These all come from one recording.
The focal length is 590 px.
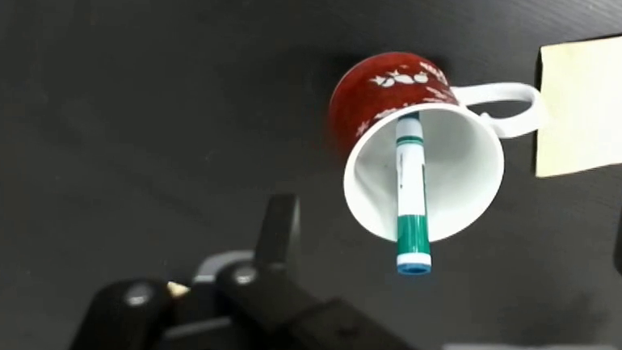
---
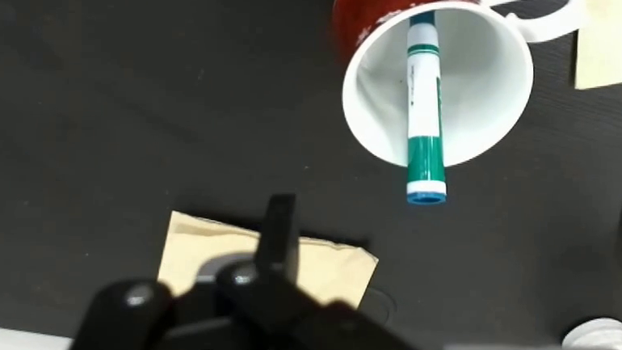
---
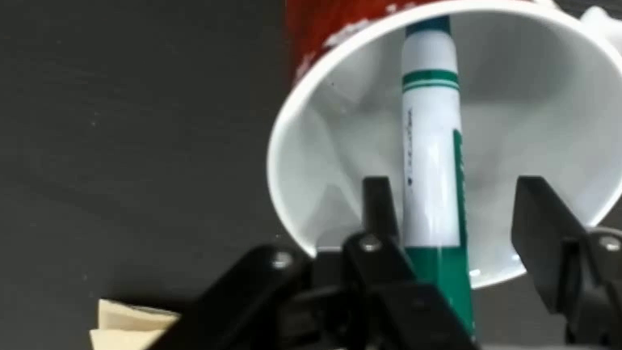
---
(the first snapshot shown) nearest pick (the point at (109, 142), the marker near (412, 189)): The marker near (412, 189).
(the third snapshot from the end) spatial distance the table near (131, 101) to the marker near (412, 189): 19.6 cm.
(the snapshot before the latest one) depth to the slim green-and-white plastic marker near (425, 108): 30.2 cm.
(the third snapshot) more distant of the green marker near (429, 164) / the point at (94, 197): The point at (94, 197).
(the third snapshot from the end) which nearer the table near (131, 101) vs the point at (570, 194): The table near (131, 101).
